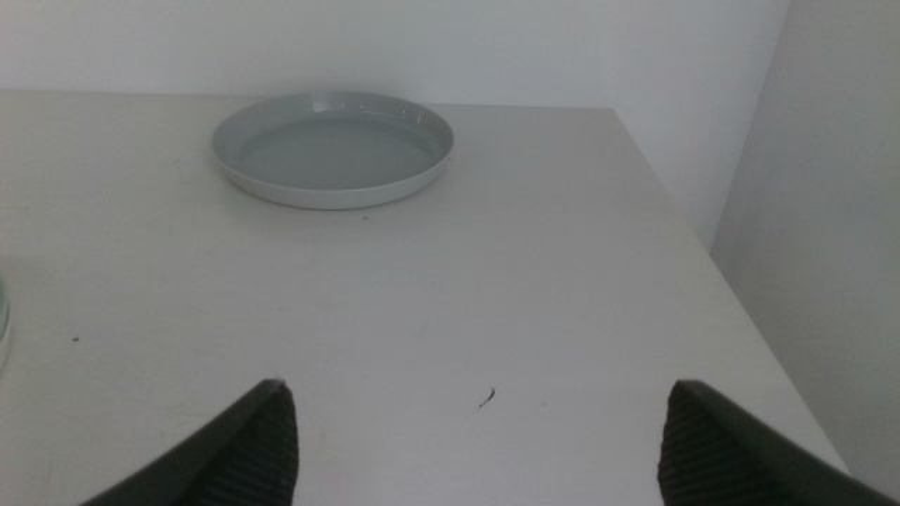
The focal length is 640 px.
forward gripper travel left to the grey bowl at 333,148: 0.423 m.
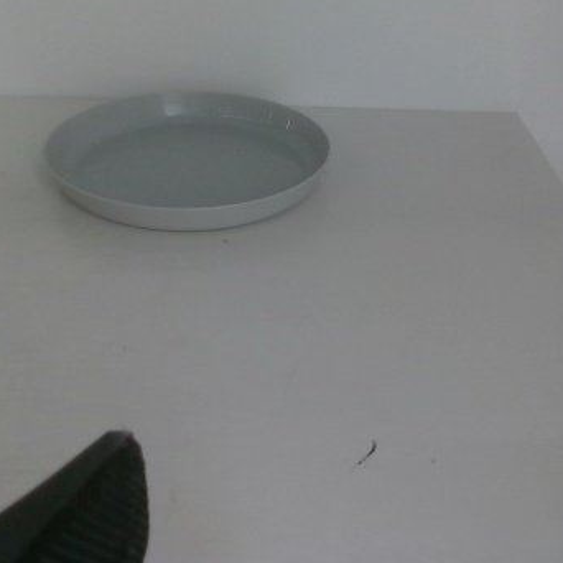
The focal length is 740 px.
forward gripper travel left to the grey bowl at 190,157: 0.427 m.
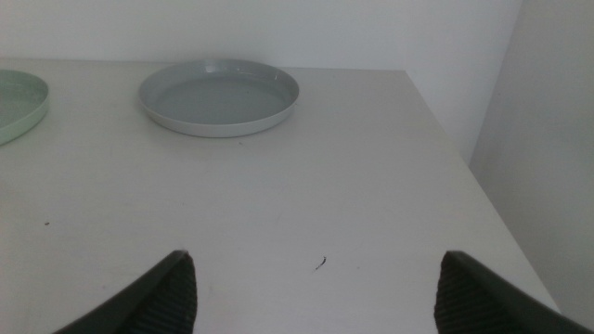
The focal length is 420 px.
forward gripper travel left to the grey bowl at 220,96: 0.426 m.
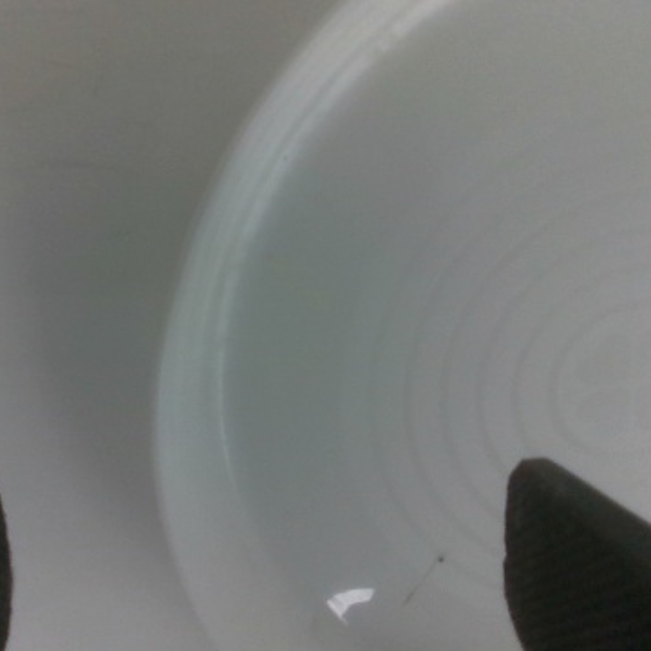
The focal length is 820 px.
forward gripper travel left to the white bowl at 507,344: 0.041 m.
